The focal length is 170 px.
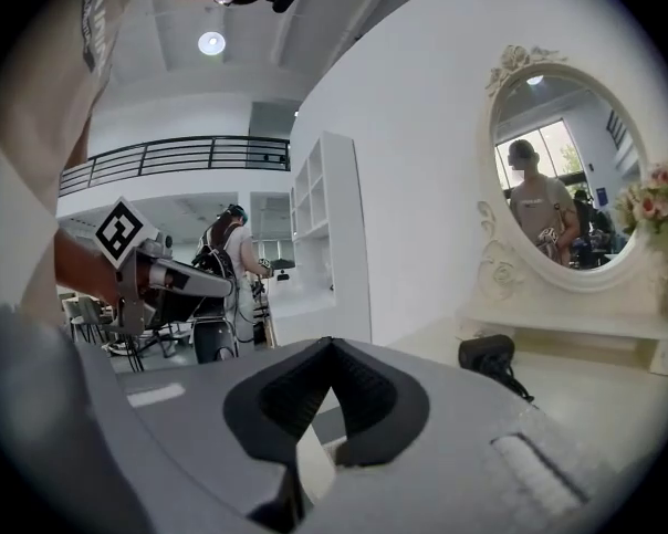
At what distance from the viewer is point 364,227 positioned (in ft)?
3.380

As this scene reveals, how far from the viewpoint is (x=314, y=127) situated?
1.571 metres

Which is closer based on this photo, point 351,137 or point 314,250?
point 351,137

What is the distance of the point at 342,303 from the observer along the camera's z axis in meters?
0.967

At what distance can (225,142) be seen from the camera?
7.647ft

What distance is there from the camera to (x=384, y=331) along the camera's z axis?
948 mm

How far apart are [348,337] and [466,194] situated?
0.934 m

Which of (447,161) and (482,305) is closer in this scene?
(482,305)

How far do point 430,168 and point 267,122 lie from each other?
441.9 centimetres

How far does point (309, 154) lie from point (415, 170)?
84.8 cm

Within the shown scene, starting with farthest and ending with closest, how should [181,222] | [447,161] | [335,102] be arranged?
1. [181,222]
2. [335,102]
3. [447,161]

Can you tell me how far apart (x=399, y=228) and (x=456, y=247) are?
294 millimetres

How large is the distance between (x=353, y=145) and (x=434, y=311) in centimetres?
112.9

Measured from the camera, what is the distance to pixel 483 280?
0.428 metres

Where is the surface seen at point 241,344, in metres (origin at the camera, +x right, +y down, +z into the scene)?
(-0.598, 0.511, 0.967)

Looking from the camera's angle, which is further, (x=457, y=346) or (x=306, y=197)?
(x=306, y=197)

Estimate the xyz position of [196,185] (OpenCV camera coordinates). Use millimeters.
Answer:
(-2263, -1317, 2104)

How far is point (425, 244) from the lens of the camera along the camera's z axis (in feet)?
2.157

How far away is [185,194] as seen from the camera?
2.031 m

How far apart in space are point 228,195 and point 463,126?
3.188 metres

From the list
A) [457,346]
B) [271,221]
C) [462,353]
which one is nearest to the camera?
[462,353]

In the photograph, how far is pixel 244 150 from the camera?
8.353 ft

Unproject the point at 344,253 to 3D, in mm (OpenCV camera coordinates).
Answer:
(61, -77, 972)
